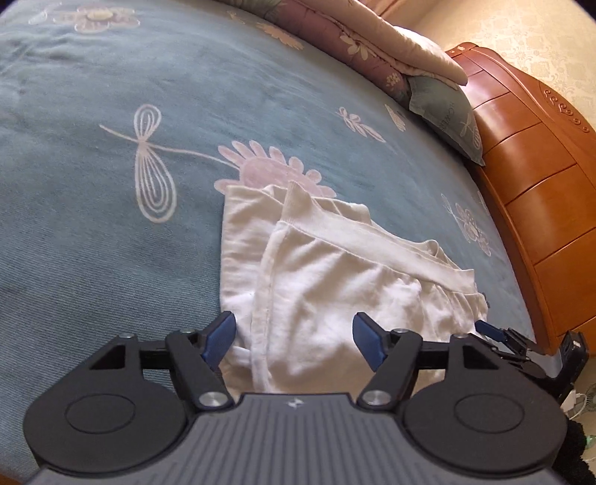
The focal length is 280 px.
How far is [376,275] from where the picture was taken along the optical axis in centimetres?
25.5

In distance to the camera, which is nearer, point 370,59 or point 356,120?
point 356,120

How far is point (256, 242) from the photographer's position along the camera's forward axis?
203 mm

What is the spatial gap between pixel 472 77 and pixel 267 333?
1.645 m

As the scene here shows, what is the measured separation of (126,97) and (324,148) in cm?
26.5

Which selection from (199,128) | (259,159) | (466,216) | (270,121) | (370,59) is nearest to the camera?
(199,128)

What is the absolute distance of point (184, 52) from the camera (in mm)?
308

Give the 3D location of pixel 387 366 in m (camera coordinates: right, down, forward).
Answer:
(0.028, 0.034, 0.075)

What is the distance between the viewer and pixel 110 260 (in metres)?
0.149

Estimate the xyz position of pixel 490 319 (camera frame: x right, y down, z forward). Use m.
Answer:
(0.370, 0.127, 0.421)

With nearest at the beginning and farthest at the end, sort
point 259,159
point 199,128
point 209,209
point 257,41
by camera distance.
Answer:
point 209,209 → point 199,128 → point 259,159 → point 257,41

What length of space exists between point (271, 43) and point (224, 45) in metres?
0.183

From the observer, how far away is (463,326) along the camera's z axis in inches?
12.87

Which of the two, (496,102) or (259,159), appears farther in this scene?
(496,102)

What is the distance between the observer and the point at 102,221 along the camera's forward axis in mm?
155

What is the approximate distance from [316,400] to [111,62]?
38.4cm

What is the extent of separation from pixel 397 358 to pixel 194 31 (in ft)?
1.832

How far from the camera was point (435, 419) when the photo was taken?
0.049 metres

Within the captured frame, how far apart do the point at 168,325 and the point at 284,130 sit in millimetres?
279

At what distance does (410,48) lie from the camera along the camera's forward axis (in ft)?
2.395

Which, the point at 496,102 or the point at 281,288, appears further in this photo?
the point at 496,102

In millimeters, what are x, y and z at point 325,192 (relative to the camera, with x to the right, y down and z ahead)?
(34, -68, 310)

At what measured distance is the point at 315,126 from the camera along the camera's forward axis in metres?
0.389
